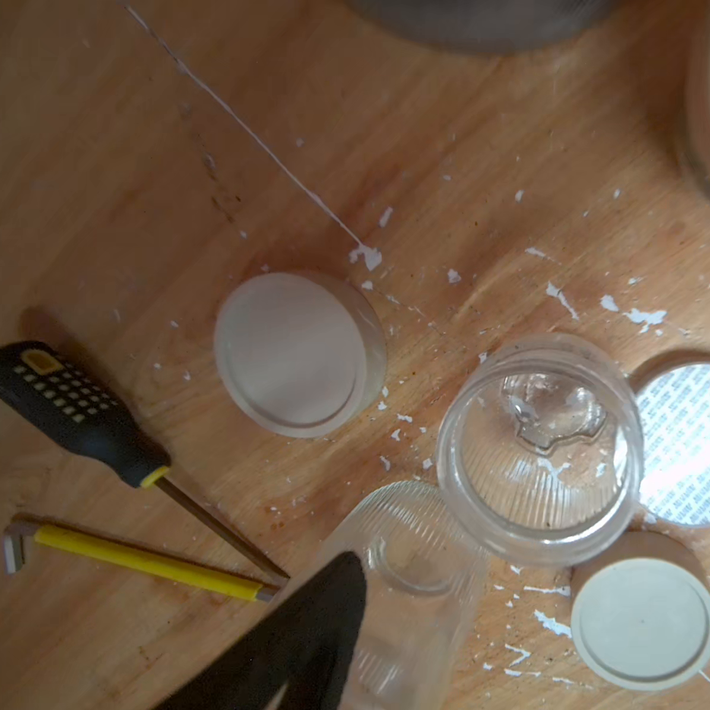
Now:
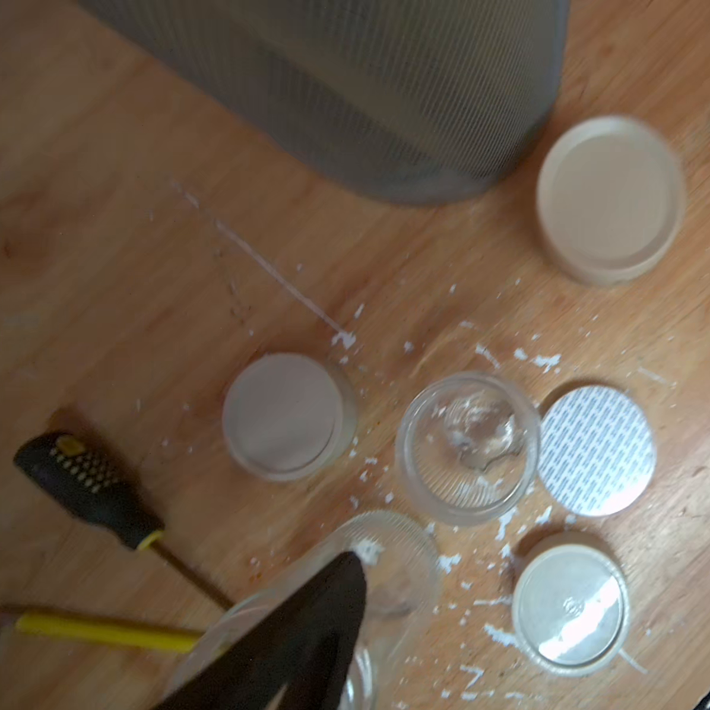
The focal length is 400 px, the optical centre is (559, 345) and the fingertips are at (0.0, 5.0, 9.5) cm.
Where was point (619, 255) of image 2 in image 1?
out of view
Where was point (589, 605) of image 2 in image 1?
[665, 620]
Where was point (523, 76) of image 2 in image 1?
out of view
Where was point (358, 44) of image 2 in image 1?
out of view
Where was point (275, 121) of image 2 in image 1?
out of view
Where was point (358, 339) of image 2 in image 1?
[385, 259]
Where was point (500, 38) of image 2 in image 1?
out of view
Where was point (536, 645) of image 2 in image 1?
[596, 649]
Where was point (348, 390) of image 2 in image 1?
[373, 329]
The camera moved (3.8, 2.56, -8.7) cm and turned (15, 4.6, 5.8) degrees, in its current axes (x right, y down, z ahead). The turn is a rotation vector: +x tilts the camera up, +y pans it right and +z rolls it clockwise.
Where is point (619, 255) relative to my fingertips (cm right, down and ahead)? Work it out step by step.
Same point in image 1: out of view, so can't triangulate
Estimated depth ≈ 21.5 cm
Right of the camera ≈ 3.2 cm
Down from the camera ≈ -4.5 cm
Offset = (right, down, depth) − fingertips = (3.2, -4.5, 21.5) − (0.0, 5.0, 9.5) = (3.2, -9.5, 12.0) cm
Between the fingers? no
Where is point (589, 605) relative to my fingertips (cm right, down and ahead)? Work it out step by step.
Same point in image 1: (665, 620)
Lens distortion: small
Corrected for the turn = (665, 620) rotated by (-15, -4.6, -5.8) degrees = (693, 788)
Disparity in y = 788 − 605 = 183 px
Pixels from centre = 788 − 345 = 443 px
Depth = (focal length × move down − pixels from centre × move ahead) / disparity = (400 × 2.56 − 443 × (-8.7)) / 183 = (1024 − (-3854.1)) / 183 = 4878.1 / 183 = 26.7 cm
Right of the camera ≈ 2.0 cm
Down from the camera ≈ 16.3 cm
Offset = (right, down, depth) − fingertips = (2.0, 16.3, 26.7) − (0.0, 5.0, 9.5) = (2.0, 11.3, 17.2) cm
Between the fingers? no
